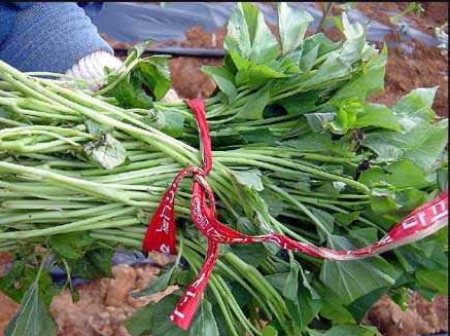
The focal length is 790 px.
**Question:** Is the white glove seen at (x=97, y=72) or is the green leaf seen at (x=29, y=331) the farther one from the camera?
A) the white glove B) the green leaf
**Answer:** A

**Question:** Find the distance between the red ribbon seen at (x=229, y=235) and the camera.
A) 292.8 cm B) 176.9 cm C) 64.6 cm D) 106.9 cm
**Answer:** C

**Question:** Say how far the green leaf seen at (x=29, y=331) is from the red ribbon seen at (x=229, y=235).
A) 13.1 cm B) 22.0 cm C) 37.1 cm
**Answer:** B

